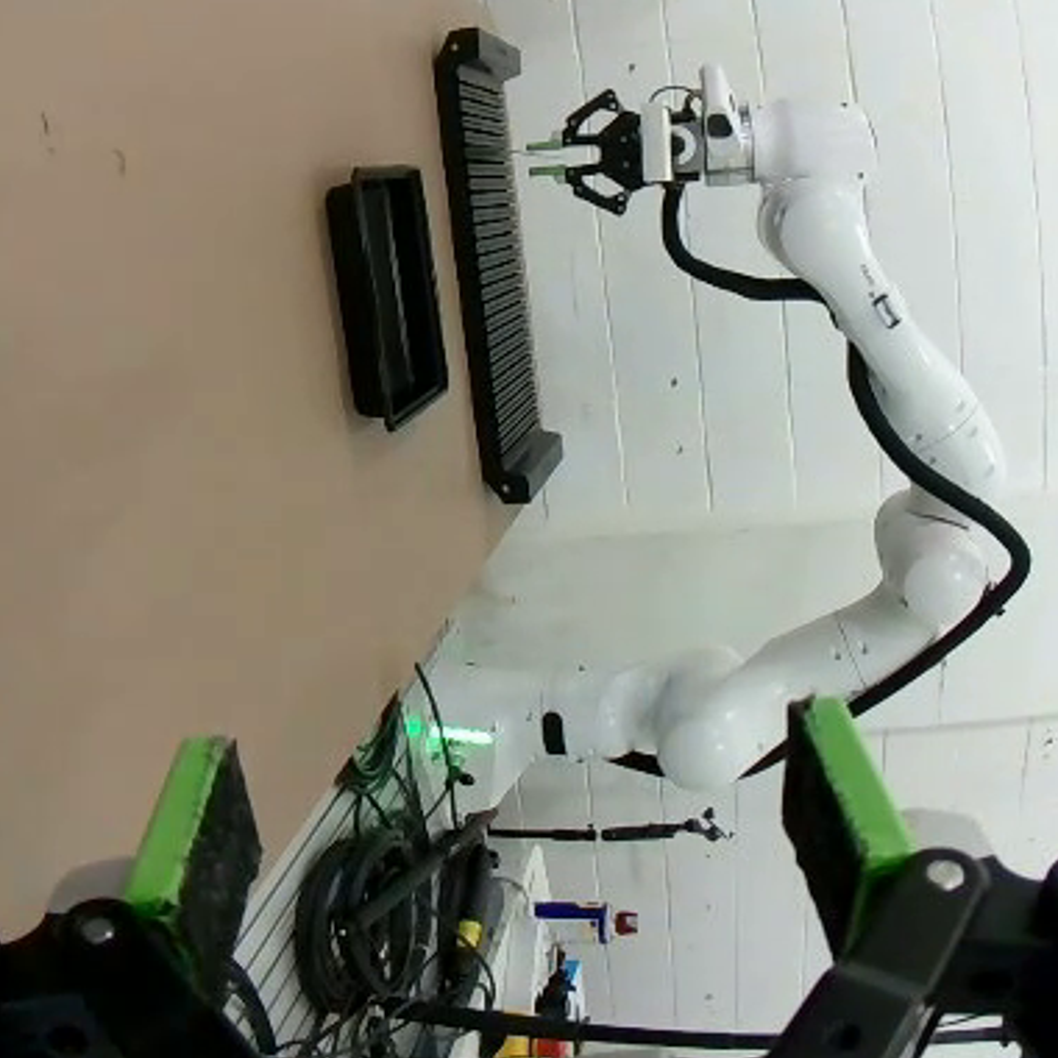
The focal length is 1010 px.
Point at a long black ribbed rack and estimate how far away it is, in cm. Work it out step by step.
Pixel: (477, 59)
Endpoints: (472, 28), (524, 501)
Apparent span = √((524 - 472)² + (501 - 28)²) = 476 px
Actual span ≈ 48.0 cm
Distance = focal length × actual span / apparent span = 1010 × 48.0 / 476 = 101.8 cm
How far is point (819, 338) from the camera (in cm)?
205.0
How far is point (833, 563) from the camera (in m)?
2.133
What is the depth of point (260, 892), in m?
0.792
